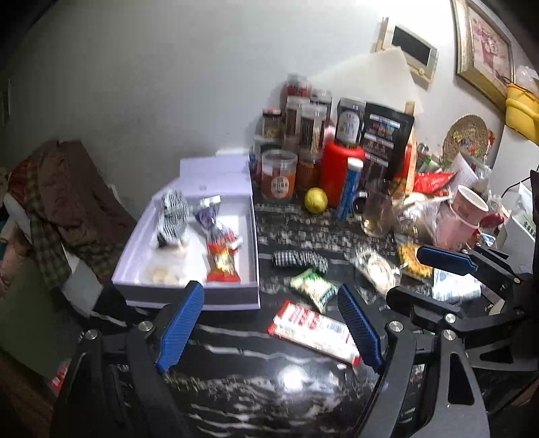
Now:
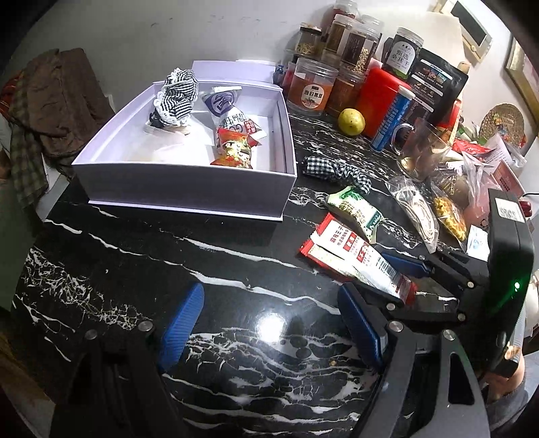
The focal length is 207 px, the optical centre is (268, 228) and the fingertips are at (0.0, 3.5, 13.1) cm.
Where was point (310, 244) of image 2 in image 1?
[274, 326]
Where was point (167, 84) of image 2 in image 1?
[164, 211]
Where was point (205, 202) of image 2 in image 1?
[208, 303]
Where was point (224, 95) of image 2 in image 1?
[208, 213]
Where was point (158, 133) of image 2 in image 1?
[165, 249]
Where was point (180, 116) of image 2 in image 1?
[179, 235]
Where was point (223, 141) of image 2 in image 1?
[212, 254]
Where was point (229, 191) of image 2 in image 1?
[222, 297]
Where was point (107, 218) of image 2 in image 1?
[141, 315]
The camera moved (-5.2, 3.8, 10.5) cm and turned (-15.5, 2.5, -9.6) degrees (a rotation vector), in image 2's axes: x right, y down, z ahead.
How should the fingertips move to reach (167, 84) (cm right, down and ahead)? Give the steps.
Match in image 1: (164, 211)
Lens distortion: too large to triangulate
Estimated depth: about 19.8 cm
Right of the camera: about -13.3 cm
Down from the camera: about -18.8 cm
Offset = (right, down, depth) - fingertips = (-13.3, -18.8, 19.8) - (0.0, 3.5, 13.1) = (-13.3, -22.3, 6.7) cm
Between the fingers? no
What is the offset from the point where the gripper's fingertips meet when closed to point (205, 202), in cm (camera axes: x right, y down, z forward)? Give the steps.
Match in image 1: (208, 303)
Lens distortion: too large to triangulate
Estimated depth: about 18.4 cm
Right of the camera: about -5.8 cm
Down from the camera: about -2.4 cm
Offset = (right, down, depth) - fingertips = (-5.8, -2.4, 18.4) - (0.0, 3.5, 13.1) = (-5.8, -5.9, 5.3) cm
Between the fingers? no
